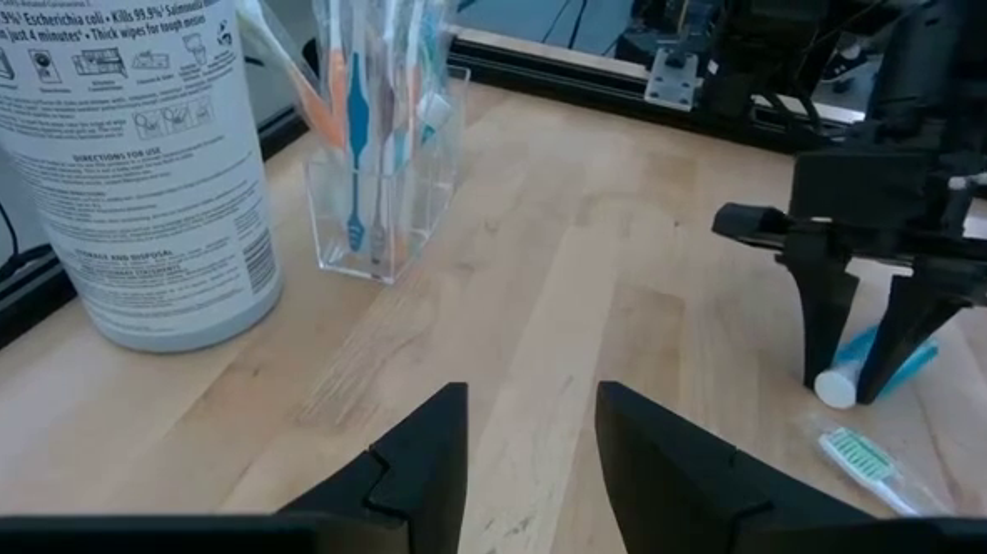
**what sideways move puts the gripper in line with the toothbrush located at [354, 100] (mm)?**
79 mm left

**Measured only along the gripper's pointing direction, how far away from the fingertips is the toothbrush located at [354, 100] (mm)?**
217 mm

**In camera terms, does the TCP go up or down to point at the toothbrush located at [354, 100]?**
up

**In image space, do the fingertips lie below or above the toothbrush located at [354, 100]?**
below

